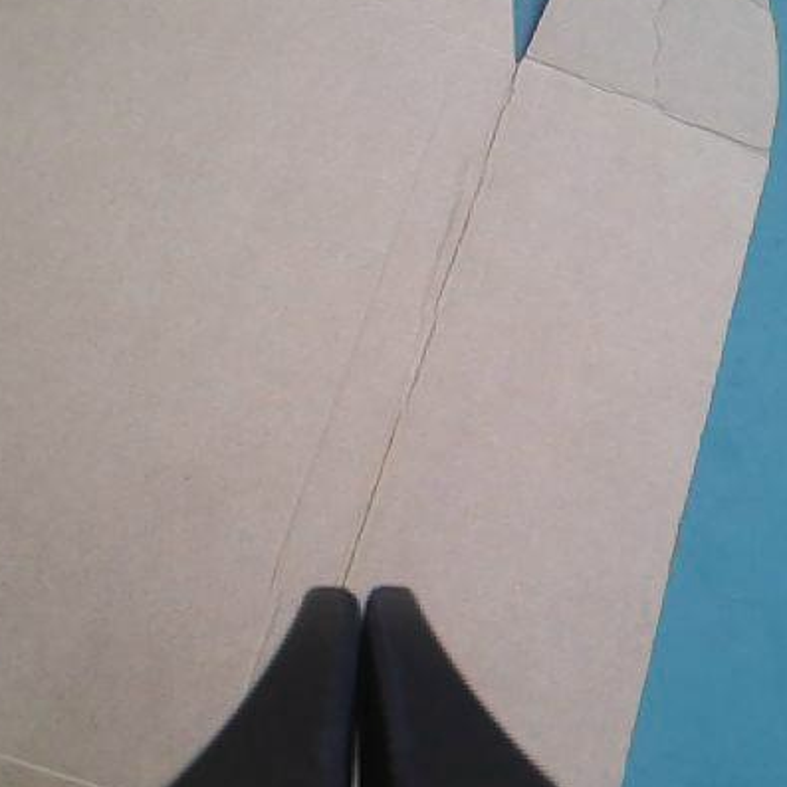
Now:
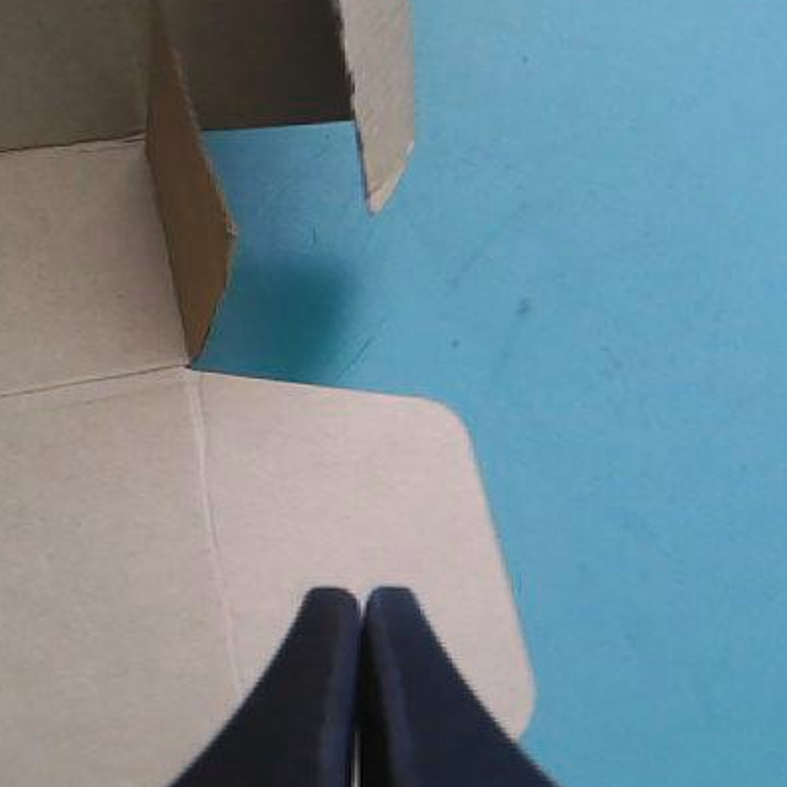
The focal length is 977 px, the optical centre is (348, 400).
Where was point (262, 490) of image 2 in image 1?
[284, 392]
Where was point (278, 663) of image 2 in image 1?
on the gripper
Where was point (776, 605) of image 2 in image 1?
out of view
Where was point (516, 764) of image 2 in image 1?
on the gripper
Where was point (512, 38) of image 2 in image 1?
out of view
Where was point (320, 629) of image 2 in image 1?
on the gripper
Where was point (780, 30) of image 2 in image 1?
out of view
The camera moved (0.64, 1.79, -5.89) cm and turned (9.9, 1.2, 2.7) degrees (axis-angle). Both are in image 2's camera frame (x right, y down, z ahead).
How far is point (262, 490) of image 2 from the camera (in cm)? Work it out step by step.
Match in image 1: (284, 392)
Lens distortion: small
Without the rotation = (284, 392) rotated by (-9.9, -1.2, -2.7) degrees = (266, 566)
Shift in y = 566 - 490 = 76 px
Pixels from centre = 566 - 400 = 166 px
Depth = (focal length × move down - pixels from centre × move ahead) / shift = (977 × 1.79 - 166 × (-5.89)) / 76 = (1748.83 - (-977.74)) / 76 = 2726.57 / 76 = 35.9 cm
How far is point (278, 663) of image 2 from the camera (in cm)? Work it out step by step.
Match in image 1: it moves with the camera, so can't triangulate
Depth ≈ 9.8 cm
